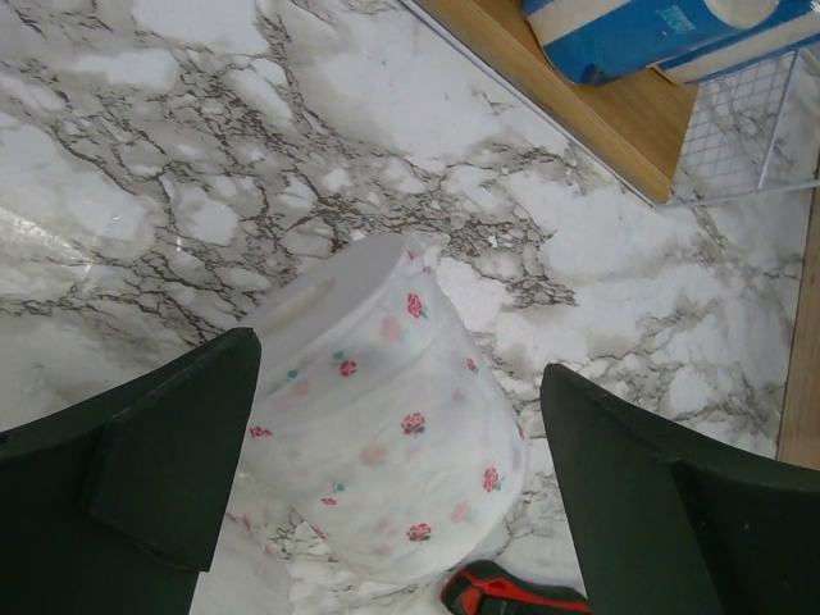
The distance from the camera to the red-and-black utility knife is 321 mm.
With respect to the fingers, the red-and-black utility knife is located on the right.
